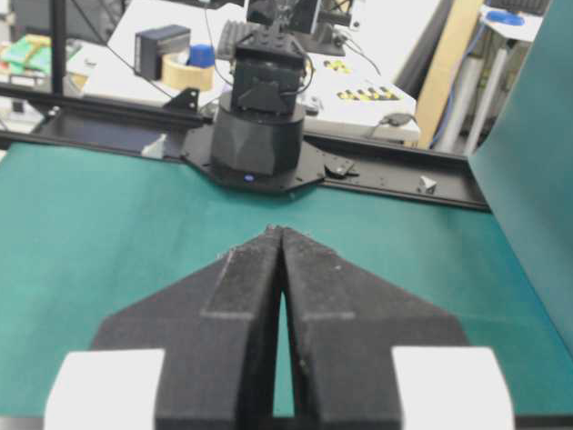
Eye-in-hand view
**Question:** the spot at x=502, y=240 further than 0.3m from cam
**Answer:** Yes.

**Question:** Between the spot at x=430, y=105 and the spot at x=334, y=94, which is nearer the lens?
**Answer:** spot at x=334, y=94

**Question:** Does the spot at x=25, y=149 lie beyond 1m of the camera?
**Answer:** No.

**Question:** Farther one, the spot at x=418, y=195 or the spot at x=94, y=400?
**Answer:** spot at x=418, y=195

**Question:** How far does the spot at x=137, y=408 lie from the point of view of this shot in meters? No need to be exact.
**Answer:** 0.07

